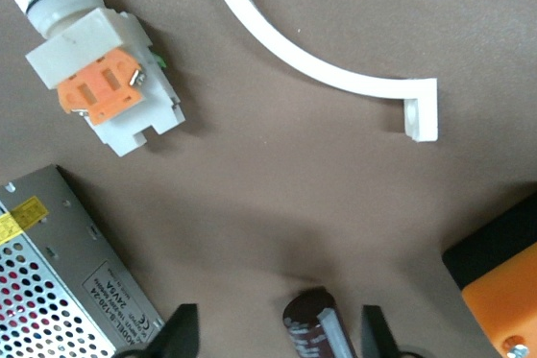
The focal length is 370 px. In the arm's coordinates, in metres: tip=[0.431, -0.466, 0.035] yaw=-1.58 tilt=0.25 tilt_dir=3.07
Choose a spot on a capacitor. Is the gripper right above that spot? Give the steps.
Capacitor: at (322, 339)
Spot straight below the gripper: (285, 279)
Offset right in the picture ≈ 0.019 m
Offset up in the picture ≈ -0.014 m
Picture right, in the arm's axes = (cos(yaw), sin(yaw)) = (cos(-1.58), sin(-1.58)) = (-0.009, -1.000)
Picture up, in the arm's axes = (-sin(yaw), cos(yaw)) = (1.000, -0.009)
Move = offset right × picture right + offset up × picture up = 0.019 × (-0.009, -1.000) + (-0.014) × (1.000, -0.009) = (-0.014, -0.019) m
Target = tip + move = (0.431, -0.466) + (-0.014, -0.019) = (0.417, -0.485) m
Length of the move = √((-0.014)² + (-0.019)²) = 0.024 m
Lined up (within 0.02 m)? 0.024 ≥ 0.02, so no
